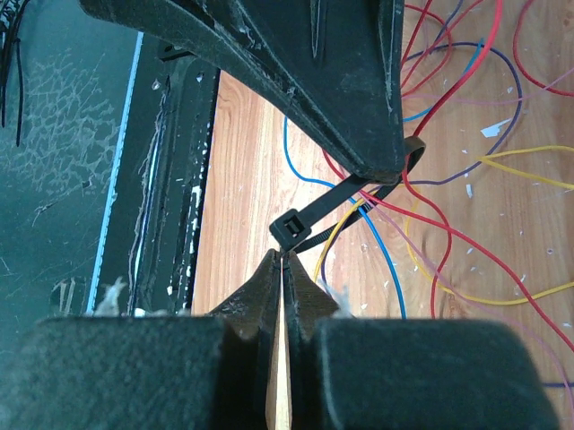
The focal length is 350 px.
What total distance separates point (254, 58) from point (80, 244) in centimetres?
36.6

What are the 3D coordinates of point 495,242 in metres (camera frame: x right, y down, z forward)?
(0.126, 0.018, 0.207)

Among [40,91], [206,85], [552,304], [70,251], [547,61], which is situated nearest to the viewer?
[552,304]

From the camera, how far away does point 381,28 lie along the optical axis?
10.4 centimetres

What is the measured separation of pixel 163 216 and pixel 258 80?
0.857ft

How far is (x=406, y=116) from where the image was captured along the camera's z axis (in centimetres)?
24.8

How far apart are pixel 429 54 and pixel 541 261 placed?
0.518 feet

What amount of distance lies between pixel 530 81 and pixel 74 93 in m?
0.496

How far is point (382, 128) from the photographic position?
0.093 metres

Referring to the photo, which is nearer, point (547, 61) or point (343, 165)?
point (343, 165)

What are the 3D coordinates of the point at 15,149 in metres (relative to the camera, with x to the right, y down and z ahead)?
(-0.385, -0.091, 0.493)

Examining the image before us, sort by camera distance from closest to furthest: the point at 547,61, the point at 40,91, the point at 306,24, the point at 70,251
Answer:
the point at 306,24, the point at 547,61, the point at 70,251, the point at 40,91

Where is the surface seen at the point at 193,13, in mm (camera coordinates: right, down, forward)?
(-27, -60, 104)

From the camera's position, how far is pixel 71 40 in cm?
48.9

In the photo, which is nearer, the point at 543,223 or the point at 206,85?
the point at 543,223

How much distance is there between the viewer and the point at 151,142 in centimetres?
36.7

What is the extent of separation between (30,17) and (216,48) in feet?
2.164

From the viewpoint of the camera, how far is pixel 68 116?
44.9 cm

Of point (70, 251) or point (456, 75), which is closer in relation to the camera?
point (456, 75)

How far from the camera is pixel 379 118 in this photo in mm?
94

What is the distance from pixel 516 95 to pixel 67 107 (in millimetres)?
497

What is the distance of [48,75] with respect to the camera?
0.496m

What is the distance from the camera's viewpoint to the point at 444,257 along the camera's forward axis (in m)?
0.218
